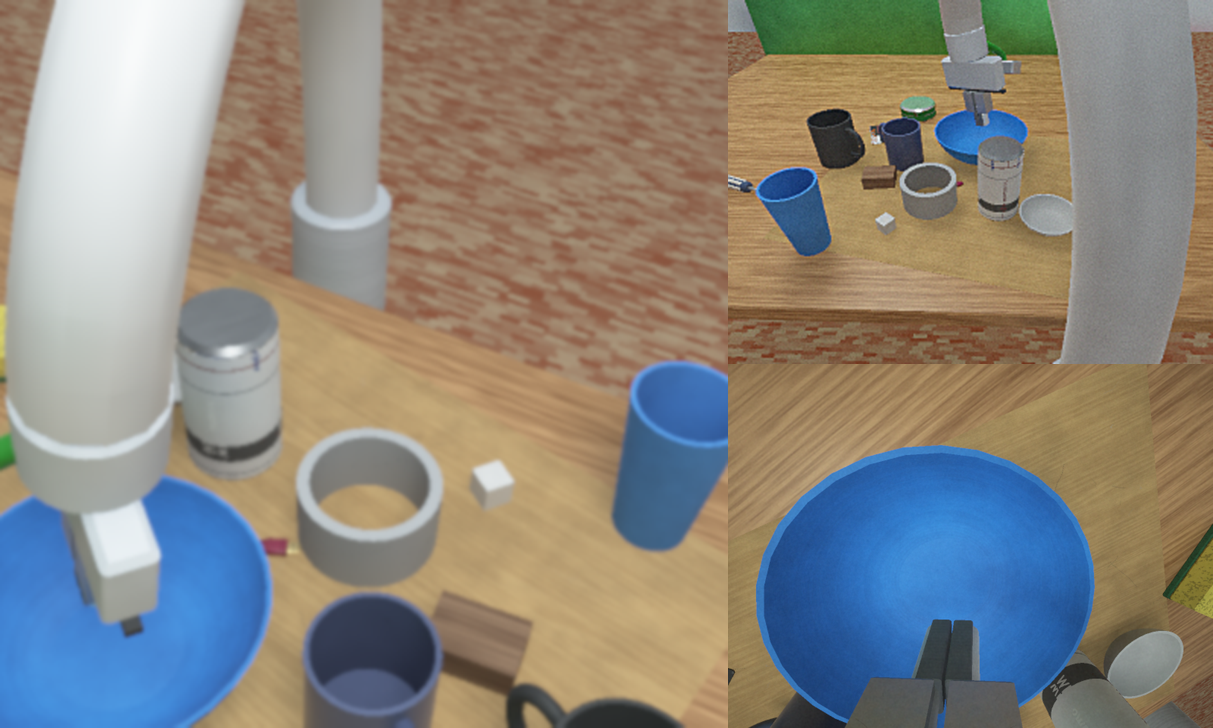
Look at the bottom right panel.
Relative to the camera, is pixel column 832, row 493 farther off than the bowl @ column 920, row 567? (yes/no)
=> no
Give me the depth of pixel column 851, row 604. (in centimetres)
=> Its depth is about 12.8 centimetres.
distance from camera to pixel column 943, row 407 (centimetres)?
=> 12.2 centimetres from the camera.
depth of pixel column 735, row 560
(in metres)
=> Around 0.128 metres.
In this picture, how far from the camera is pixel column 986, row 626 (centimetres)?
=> The camera is 16.3 centimetres from pixel column 986, row 626.
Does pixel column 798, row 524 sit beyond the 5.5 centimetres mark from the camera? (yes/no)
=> yes
